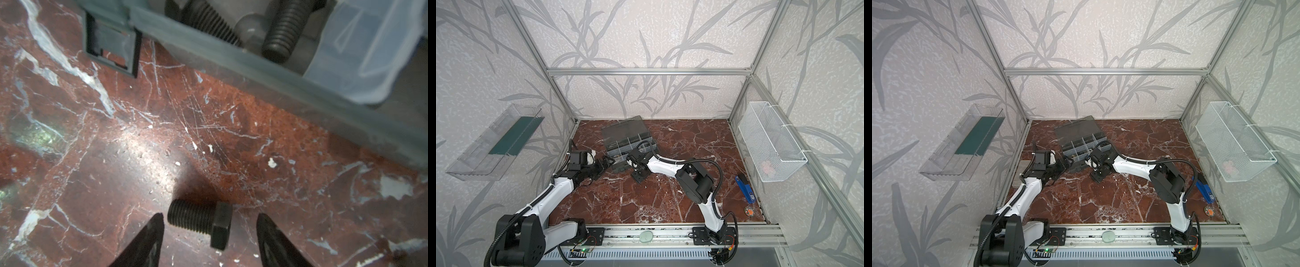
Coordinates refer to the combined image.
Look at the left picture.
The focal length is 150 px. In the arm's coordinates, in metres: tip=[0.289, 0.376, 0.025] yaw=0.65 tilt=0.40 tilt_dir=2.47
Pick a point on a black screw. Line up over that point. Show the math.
Black screw: pixel (198, 221)
Where the gripper would land: (207, 220)
Offset right in the image: about -0.004 m
Offset up in the image: about 0.001 m
Image right, in the arm's axes = (cos(yaw), sin(yaw)) = (cos(0.65), sin(0.65)) = (0.796, 0.605)
Image up, in the arm's axes = (-sin(yaw), cos(yaw)) = (-0.605, 0.796)
Move = offset right * image right + offset up * image up = -0.004 * (0.796, 0.605) + 0.001 * (-0.605, 0.796) = (-0.004, -0.002) m
New position = tip + move = (0.289, 0.376) + (-0.004, -0.002) = (0.285, 0.374) m
Distance to move = sqrt((-0.004)^2 + (-0.002)^2) = 0.004 m
Lined up before the move (within 0.02 m)? 0.004 < 0.02, so yes
